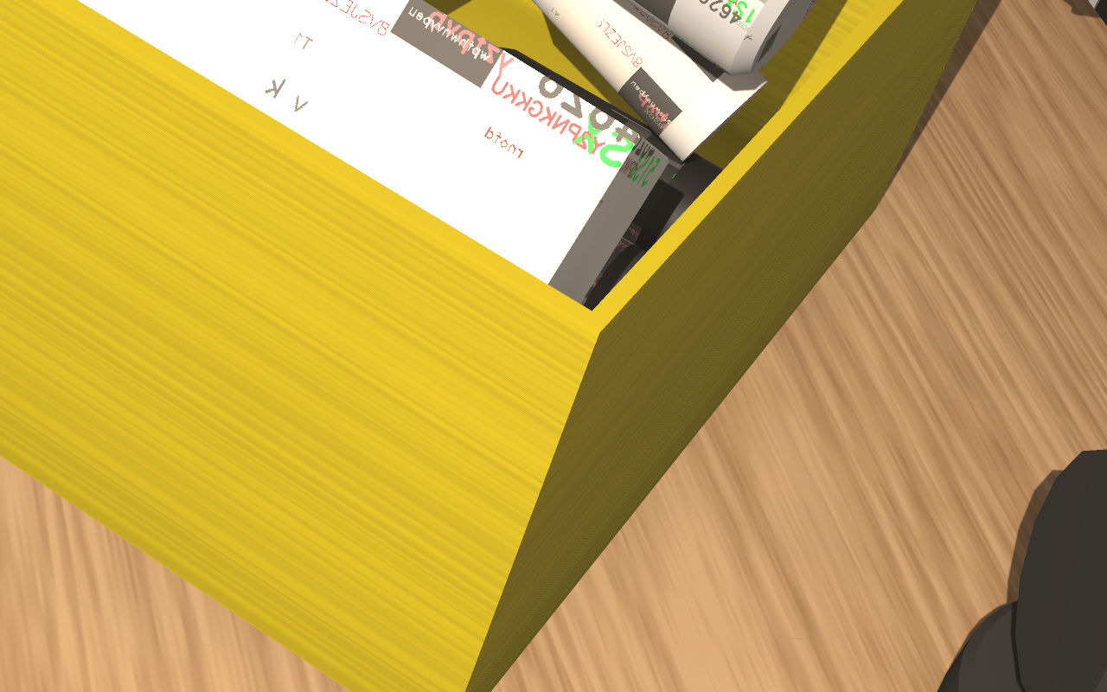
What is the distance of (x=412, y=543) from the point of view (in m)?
0.656

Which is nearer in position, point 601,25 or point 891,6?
point 891,6

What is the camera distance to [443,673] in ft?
2.254

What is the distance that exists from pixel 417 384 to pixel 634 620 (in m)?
0.203

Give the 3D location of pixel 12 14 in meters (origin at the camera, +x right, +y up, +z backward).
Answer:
(-0.166, 0.102, -0.614)

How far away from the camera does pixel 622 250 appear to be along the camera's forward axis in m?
0.833

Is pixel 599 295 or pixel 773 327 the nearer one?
pixel 599 295

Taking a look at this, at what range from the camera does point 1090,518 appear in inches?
27.26

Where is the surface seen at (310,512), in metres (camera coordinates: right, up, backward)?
(-0.082, -0.056, -0.675)

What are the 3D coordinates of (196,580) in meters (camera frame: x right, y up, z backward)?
(-0.131, -0.086, -0.734)

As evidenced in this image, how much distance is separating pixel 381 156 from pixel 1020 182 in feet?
1.477

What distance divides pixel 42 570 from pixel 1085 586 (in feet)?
1.212

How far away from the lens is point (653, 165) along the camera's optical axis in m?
0.732

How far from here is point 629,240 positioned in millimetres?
874

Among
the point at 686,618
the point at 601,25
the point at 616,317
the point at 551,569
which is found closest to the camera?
the point at 616,317

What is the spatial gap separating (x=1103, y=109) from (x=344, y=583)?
59.4 cm

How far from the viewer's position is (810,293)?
3.061 feet

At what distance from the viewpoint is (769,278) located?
79.5cm

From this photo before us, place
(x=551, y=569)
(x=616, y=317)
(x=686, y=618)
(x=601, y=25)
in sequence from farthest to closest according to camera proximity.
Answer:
(x=601, y=25) → (x=686, y=618) → (x=551, y=569) → (x=616, y=317)

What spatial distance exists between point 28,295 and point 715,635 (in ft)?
0.956

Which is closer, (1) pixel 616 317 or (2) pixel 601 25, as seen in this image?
(1) pixel 616 317

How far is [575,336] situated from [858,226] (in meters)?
0.424

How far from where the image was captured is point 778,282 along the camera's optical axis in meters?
0.824
